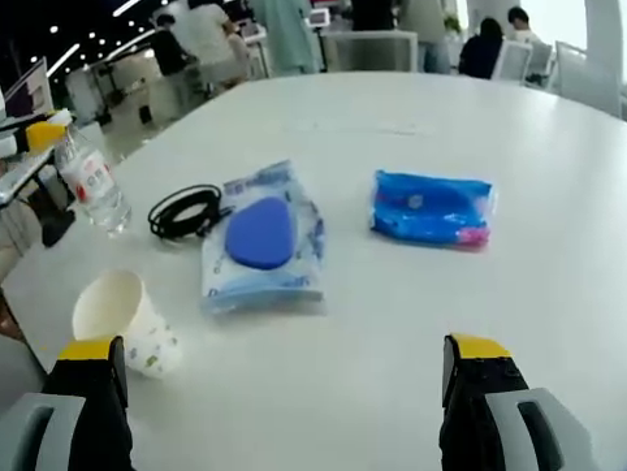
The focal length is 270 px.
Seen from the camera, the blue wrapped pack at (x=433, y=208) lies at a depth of 27 cm.
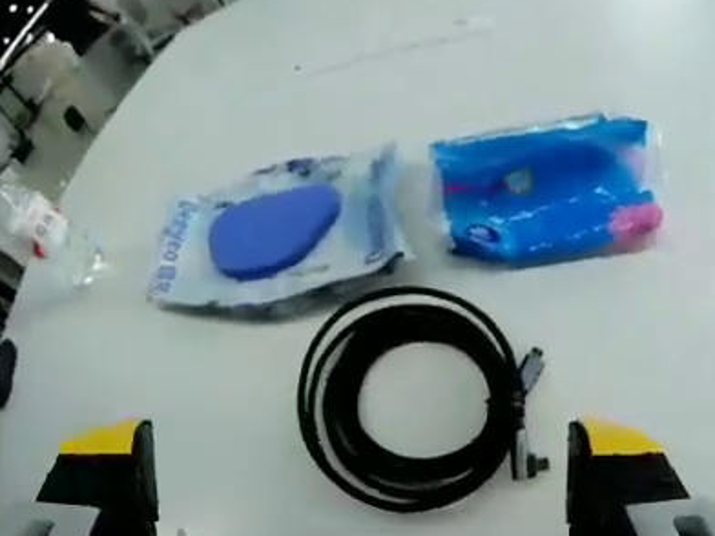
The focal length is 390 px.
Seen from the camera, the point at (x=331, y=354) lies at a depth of 21 cm.
